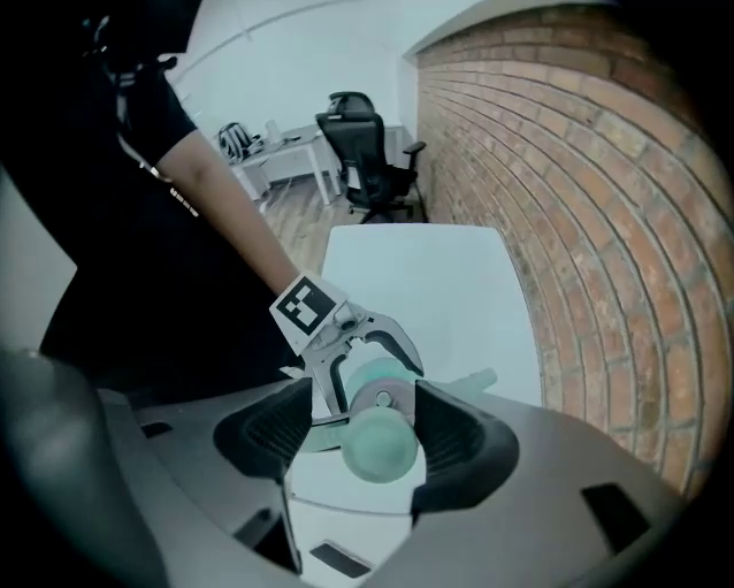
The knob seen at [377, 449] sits 67 millimeters from the camera.
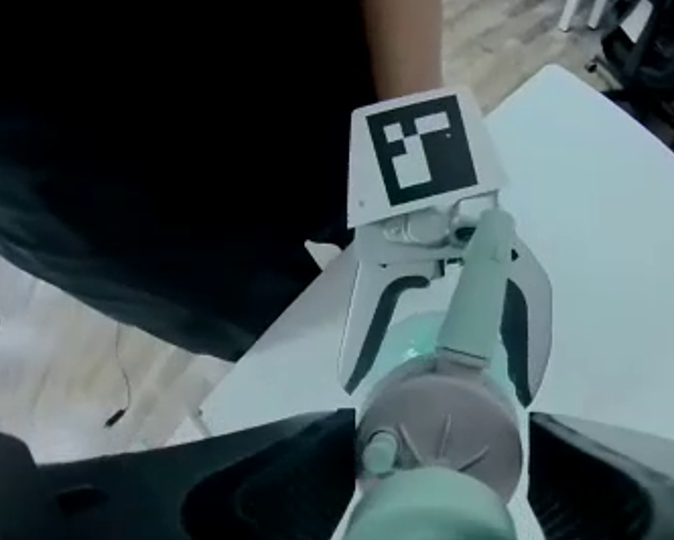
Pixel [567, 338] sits 292 millimeters from the camera.
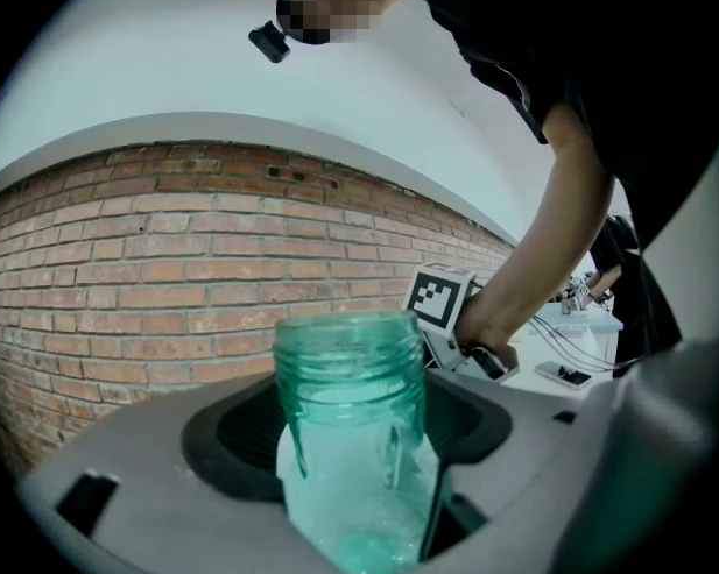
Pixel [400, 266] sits 634 millimeters from the camera.
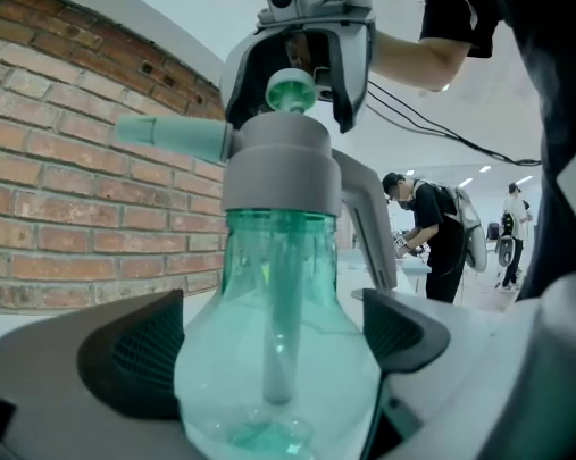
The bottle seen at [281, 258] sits 84 millimeters from the camera.
